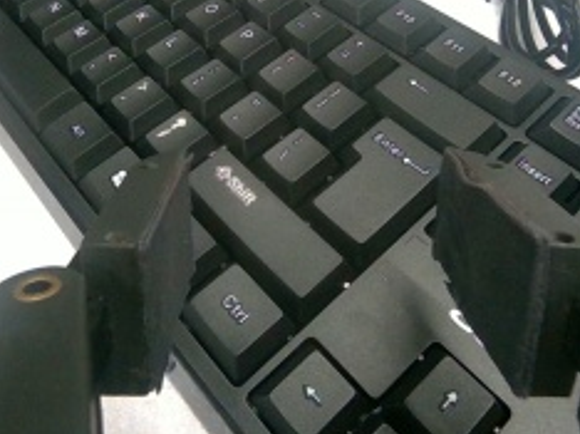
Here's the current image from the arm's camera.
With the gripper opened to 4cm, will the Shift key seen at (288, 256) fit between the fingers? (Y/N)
Y.

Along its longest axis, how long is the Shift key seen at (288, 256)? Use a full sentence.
Lengthwise, the Shift key seen at (288, 256) comes in at around 4.7cm.

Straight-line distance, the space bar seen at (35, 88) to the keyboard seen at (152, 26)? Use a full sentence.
The distance of the space bar seen at (35, 88) from the keyboard seen at (152, 26) is about 4.2cm.

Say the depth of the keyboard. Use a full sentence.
From the look of it, the keyboard is 17.7cm from the camera.

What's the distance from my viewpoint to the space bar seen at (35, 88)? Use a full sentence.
The space bar seen at (35, 88) has a depth from the camera of 16.8cm.

